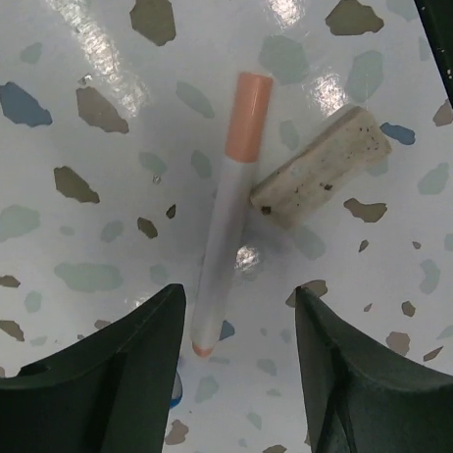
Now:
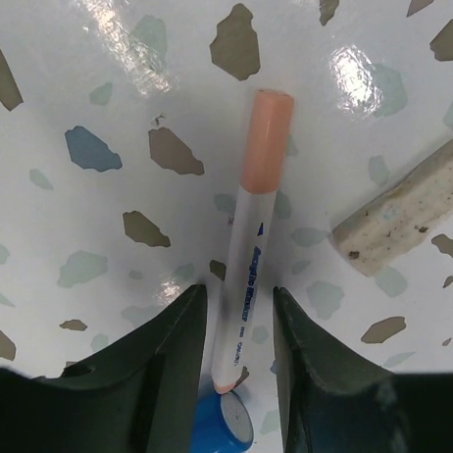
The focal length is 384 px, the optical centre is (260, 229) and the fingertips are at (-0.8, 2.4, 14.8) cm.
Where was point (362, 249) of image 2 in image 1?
[273, 204]
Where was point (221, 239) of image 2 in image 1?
[147, 197]
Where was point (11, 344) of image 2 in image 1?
out of view
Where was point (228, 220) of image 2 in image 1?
[153, 178]
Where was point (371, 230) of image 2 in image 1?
[280, 186]
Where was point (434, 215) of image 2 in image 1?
[337, 173]
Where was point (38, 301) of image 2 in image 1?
out of view
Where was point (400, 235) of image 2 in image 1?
[307, 192]
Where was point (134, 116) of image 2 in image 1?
[62, 75]
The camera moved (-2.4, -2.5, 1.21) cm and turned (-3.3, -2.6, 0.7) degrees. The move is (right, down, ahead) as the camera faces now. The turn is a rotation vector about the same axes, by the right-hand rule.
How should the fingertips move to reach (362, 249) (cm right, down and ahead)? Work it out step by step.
Match in image 1: (273, 204)
Lens distortion: small
Corrected for the turn = (273, 204) rotated by (3.3, 2.6, -0.7) degrees = (290, 181)
Shift in x = 290 − 362 = -72 px
Pixels from centre = 290 − 260 = 30 px
Depth = (focal length × move right − pixels from centre × move ahead) / shift = (384 × (-2.4) − 30 × 1.21) / (-72) = (-921.6 − 36.3) / (-72) = -957.9 / (-72) = 13.3 cm
Right of the camera = (x − centre x) × depth / focal length = (362 − 260) × 13.3 / 384 = 3.5 cm
Down from the camera = (y − centre y) × depth / focal length = (249 − 229) × 13.3 / 384 = 0.7 cm
From the fingertips = (right, down, depth) − fingertips = (3.5, 0.7, 13.3) − (-0.8, 2.4, 14.8) = (4.3, -1.7, -1.5) cm
Would the fingertips close on that exact spot? no
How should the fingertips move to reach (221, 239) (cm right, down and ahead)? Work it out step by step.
Match in image 1: (147, 197)
Lens distortion: small
Corrected for the turn = (147, 197) rotated by (3.3, 2.6, -0.7) degrees = (165, 176)
Shift in y = 176 − 239 = -63 px
Pixels from centre = 176 − 229 = -53 px
Depth = (focal length × move down − pixels from centre × move ahead) / shift = (384 × (-2.5) − (-53) × 1.21) / (-63) = (-960 − (-64.13)) / (-63) = -895.87 / (-63) = 14.2 cm
Right of the camera = (x − centre x) × depth / focal length = (221 − 260) × 14.2 / 384 = -1.4 cm
Down from the camera = (y − centre y) × depth / focal length = (239 − 229) × 14.2 / 384 = 0.4 cm
From the fingertips = (right, down, depth) − fingertips = (-1.4, 0.4, 14.2) − (-0.8, 2.4, 14.8) = (-0.6, -2.0, -0.6) cm
Would the fingertips close on that exact spot? no
